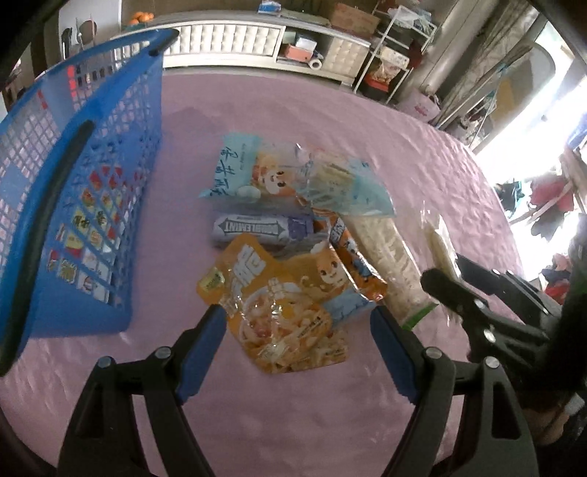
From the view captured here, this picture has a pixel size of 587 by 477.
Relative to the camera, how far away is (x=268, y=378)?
0.138m

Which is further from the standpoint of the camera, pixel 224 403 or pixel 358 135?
pixel 358 135

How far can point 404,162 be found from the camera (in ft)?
0.961

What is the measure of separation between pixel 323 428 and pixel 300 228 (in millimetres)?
161

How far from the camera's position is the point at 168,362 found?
63 millimetres

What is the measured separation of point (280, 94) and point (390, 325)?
336 millimetres

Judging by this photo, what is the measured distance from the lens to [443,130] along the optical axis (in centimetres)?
144.4

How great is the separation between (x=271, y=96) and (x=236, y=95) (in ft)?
0.170

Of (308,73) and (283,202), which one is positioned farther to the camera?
(308,73)

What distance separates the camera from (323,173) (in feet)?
0.547

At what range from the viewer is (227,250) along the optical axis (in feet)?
0.504

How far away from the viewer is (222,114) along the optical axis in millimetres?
236

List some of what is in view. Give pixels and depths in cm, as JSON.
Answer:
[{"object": "orange snack pouch", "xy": [279, 308], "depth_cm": 13.6}]

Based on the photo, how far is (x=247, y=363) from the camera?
0.140m

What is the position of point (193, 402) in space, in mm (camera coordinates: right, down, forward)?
(-72, 109, 116)

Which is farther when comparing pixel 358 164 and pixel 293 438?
pixel 358 164

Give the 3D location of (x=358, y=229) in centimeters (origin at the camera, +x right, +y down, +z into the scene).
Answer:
(5.6, -1.5, 20.0)

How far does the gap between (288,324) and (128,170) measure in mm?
154
